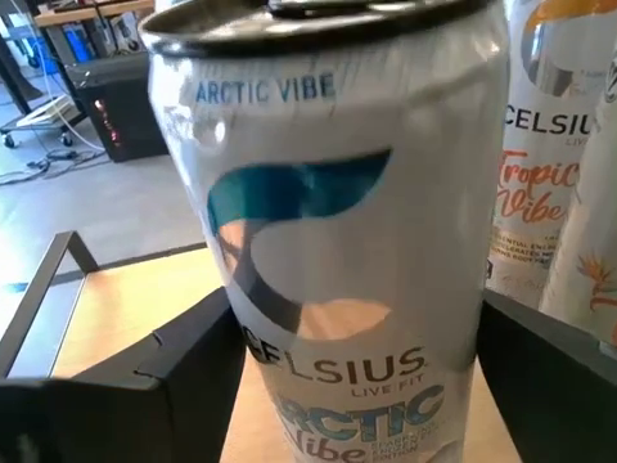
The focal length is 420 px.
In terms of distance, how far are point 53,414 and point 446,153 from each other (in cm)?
5.6

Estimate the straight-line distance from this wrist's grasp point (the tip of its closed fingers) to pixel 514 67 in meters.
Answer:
0.09

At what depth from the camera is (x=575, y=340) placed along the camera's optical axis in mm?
73

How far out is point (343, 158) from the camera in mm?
58

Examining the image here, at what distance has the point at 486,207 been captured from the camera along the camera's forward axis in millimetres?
73

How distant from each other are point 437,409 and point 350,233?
5.2 cm

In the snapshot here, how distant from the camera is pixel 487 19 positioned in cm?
5.7

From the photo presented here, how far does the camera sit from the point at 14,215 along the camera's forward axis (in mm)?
2445

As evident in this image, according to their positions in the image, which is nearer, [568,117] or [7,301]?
[568,117]

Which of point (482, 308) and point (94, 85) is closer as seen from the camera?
point (482, 308)

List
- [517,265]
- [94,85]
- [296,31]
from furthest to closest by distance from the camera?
[94,85] → [517,265] → [296,31]

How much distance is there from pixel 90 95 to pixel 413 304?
2.86 metres

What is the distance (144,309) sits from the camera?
239 millimetres

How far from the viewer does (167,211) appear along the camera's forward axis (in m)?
2.24

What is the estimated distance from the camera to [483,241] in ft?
0.25

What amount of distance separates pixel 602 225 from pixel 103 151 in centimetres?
323.4

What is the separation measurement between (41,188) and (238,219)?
305.6 cm

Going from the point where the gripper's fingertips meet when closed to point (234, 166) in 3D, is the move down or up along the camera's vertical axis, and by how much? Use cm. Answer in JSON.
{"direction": "up", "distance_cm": 2.8}

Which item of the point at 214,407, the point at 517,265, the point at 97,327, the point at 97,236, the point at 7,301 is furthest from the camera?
the point at 97,236

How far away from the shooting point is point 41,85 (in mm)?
3556

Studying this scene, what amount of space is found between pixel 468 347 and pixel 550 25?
98 millimetres

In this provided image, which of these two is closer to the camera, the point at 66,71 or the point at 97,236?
the point at 97,236

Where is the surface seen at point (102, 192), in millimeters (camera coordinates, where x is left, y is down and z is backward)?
(1204, -230, -2502)

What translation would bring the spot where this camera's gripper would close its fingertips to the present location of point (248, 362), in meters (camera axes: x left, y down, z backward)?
(0.045, 0.044, -0.093)

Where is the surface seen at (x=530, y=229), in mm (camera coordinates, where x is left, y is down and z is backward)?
(-92, -1, -168)

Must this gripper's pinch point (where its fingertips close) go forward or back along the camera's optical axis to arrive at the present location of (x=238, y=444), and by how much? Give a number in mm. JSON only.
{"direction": "forward", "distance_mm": 63}

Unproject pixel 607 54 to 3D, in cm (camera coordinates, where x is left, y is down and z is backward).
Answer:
(-8.9, -5.3, -11.9)
